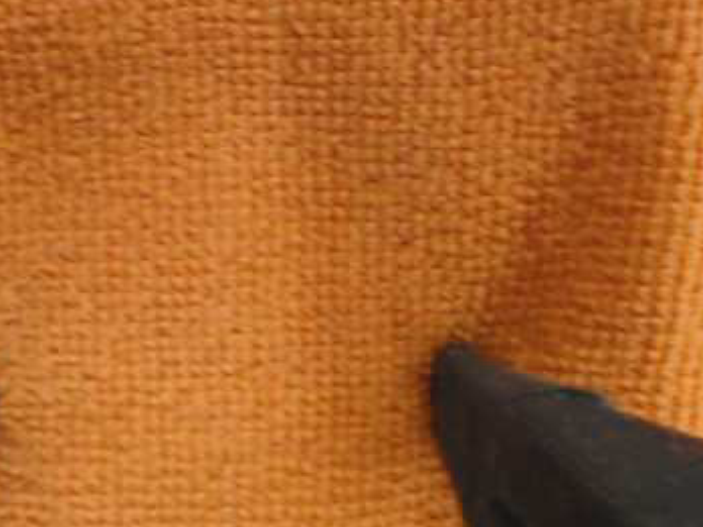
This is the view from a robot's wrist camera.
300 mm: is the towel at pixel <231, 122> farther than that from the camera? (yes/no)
No

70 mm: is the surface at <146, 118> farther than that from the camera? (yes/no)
Yes

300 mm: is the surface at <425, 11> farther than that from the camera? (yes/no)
No

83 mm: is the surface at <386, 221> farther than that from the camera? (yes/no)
Yes

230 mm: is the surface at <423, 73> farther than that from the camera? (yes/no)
No

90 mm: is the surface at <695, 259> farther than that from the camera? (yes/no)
Yes

